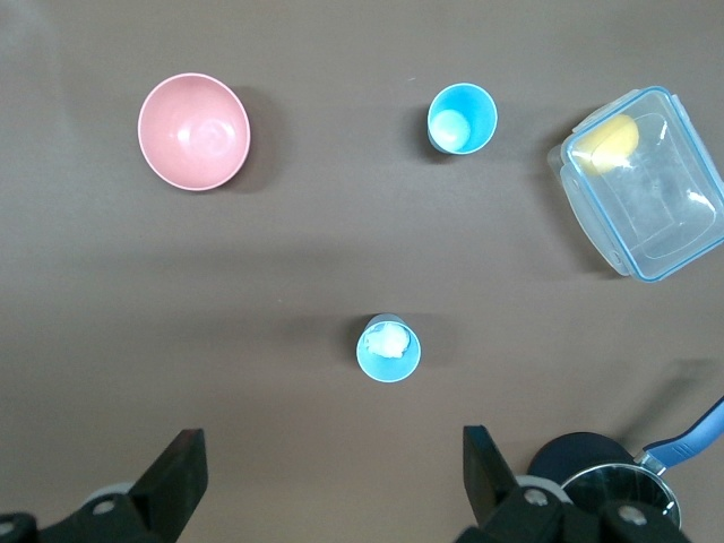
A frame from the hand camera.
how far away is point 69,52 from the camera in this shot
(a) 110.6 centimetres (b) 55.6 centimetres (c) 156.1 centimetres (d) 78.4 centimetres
b

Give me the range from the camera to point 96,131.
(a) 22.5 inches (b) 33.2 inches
a

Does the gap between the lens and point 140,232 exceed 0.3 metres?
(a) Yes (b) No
a

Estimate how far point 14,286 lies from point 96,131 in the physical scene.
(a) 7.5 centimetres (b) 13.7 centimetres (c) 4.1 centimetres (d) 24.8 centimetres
d

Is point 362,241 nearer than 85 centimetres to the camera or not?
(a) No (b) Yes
b

